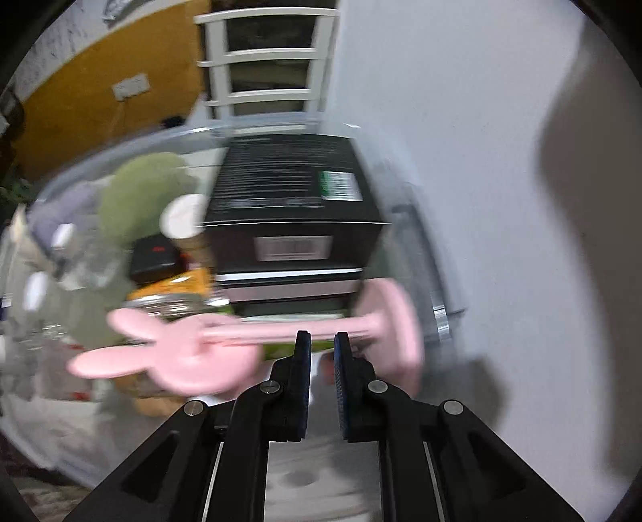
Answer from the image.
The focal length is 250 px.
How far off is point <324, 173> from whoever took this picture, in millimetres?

154 mm from the camera.

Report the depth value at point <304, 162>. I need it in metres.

About 0.157 m.

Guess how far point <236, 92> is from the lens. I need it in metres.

It's about 0.353 m away.

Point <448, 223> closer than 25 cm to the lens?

Yes.

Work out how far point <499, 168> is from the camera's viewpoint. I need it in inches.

About 3.0 in from the camera.

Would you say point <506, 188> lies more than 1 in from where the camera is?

Yes.

